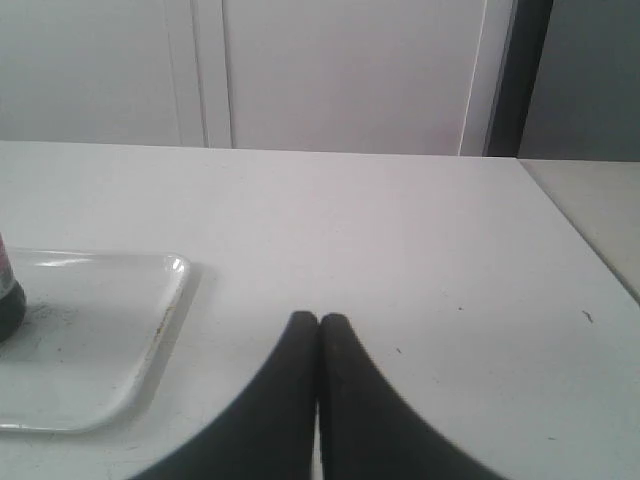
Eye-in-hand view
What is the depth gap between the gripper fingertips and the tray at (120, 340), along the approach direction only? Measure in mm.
220 millimeters
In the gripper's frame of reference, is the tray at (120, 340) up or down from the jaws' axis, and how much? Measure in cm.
down by 14.7 centimeters
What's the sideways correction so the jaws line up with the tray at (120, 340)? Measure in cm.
left by 14.7 centimeters
